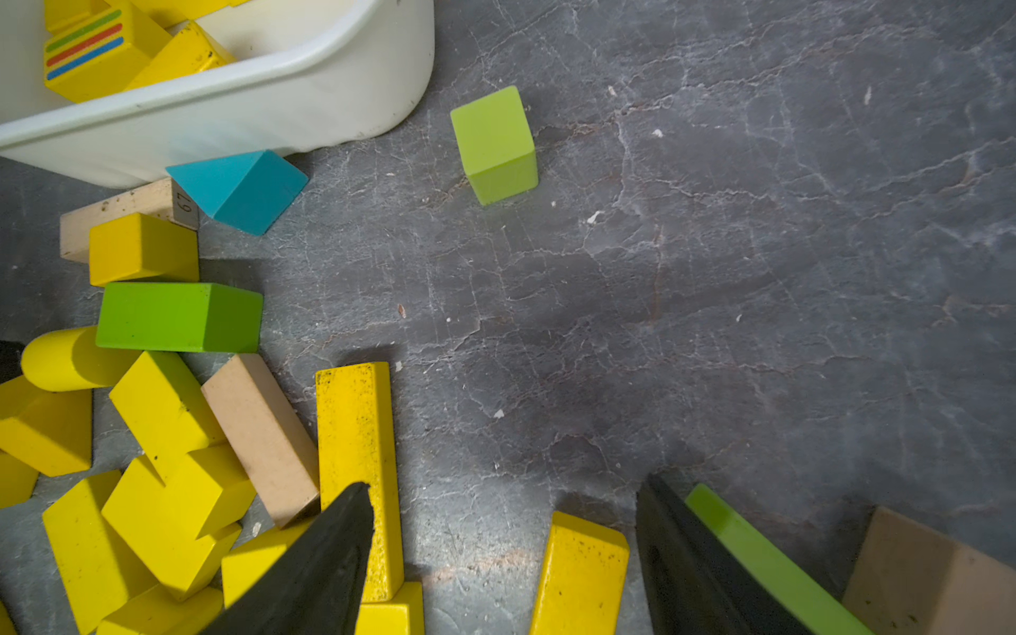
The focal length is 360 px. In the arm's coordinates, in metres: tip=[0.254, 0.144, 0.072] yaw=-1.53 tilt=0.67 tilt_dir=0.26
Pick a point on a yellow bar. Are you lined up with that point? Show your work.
Yellow bar: pixel (580, 577)
Going straight down, the gripper lands at: (526, 458)
Gap right in the picture ≈ 0.023 m
Gap up in the picture ≈ -0.037 m
Picture right, in the arm's axes = (cos(yaw), sin(yaw)) = (cos(-1.53), sin(-1.53)) = (0.041, -0.999)
Picture up, in the arm's axes = (-sin(yaw), cos(yaw)) = (0.999, 0.041)
Move = gap right * picture right + gap up * picture up = 0.023 * (0.041, -0.999) + (-0.037) * (0.999, 0.041) = (-0.036, -0.024) m
Goal = tip + move = (0.254, 0.144) + (-0.036, -0.024) = (0.218, 0.120) m
Distance to move = sqrt((-0.036)^2 + (-0.024)^2) = 0.043 m
Lined up (within 0.02 m)? 0.043 >= 0.02, so no
